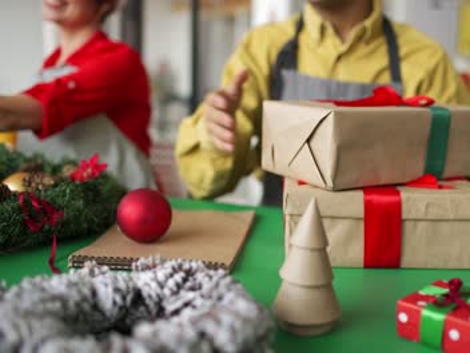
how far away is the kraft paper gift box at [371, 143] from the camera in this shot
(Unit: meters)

1.219

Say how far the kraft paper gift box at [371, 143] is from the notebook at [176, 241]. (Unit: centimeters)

29.0

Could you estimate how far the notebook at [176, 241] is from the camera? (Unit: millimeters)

1263

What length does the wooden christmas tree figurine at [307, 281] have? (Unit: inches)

5.6

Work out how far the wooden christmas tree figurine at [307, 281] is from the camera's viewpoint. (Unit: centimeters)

100.0

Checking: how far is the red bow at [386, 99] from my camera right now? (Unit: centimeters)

131.7

